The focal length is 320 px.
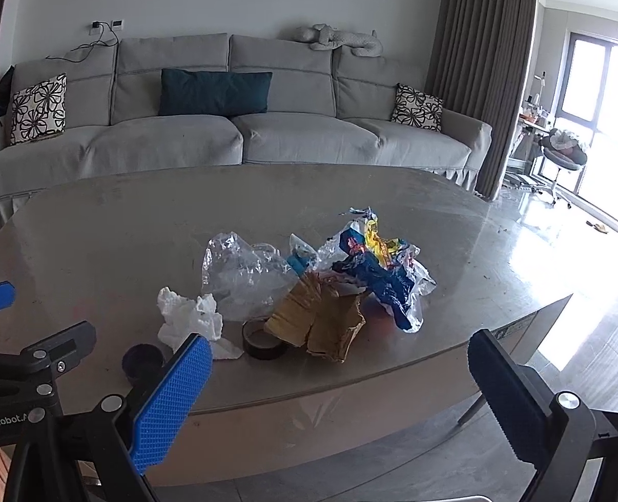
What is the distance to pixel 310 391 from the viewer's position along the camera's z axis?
274 mm

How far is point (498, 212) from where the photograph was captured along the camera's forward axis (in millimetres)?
731

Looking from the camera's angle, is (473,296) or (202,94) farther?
(202,94)

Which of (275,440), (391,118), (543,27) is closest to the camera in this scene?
(275,440)

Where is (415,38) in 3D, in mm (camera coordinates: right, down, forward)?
(878, -1845, 2156)

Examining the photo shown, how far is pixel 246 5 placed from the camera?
1.64m

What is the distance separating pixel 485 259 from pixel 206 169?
0.66 meters

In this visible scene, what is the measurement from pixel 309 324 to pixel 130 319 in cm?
20.6

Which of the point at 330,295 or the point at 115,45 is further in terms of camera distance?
the point at 115,45

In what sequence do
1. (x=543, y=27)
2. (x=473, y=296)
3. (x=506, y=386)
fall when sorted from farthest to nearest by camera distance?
(x=543, y=27)
(x=473, y=296)
(x=506, y=386)

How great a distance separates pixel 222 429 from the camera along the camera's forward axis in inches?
10.54

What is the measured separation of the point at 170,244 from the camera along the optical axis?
1.476 ft

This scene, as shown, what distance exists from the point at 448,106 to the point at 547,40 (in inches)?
93.00

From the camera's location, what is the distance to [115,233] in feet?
1.52

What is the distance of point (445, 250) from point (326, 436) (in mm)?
363

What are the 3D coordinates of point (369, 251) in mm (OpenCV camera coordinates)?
(68, 1, 351)

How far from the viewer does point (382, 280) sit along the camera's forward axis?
0.33 metres

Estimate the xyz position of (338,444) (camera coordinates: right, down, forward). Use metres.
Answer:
(0.037, 0.282, 0.395)

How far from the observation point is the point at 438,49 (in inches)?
86.91

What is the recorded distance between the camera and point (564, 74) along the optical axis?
2.49 m

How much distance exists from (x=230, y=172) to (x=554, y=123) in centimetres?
408.3

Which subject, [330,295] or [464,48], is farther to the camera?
[464,48]

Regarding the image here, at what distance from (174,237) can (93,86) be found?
1676 millimetres
